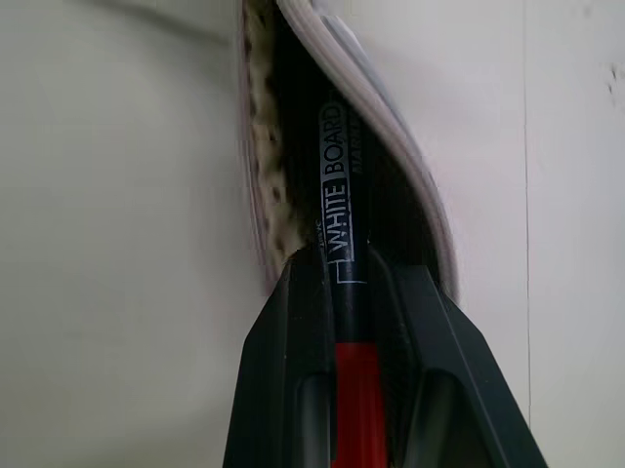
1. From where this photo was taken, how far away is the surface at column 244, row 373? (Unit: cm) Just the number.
6.1
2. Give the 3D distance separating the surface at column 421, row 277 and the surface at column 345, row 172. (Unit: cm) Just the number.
4.0
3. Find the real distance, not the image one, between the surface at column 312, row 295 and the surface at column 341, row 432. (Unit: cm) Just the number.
3.0
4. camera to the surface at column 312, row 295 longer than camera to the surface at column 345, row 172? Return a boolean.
False
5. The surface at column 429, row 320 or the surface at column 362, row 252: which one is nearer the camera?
surface at column 429, row 320
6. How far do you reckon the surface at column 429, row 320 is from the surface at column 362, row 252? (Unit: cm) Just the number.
3.3
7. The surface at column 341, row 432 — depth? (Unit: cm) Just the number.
7.8
